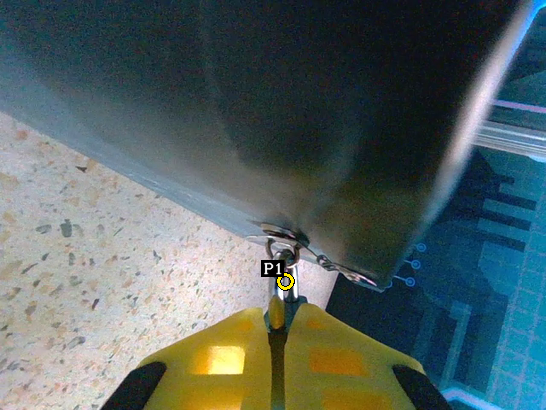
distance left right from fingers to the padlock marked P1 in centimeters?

right 0.2 centimetres

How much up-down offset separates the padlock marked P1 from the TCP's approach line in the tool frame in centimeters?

up 0.8 centimetres

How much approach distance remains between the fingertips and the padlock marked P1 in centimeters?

0.9 centimetres

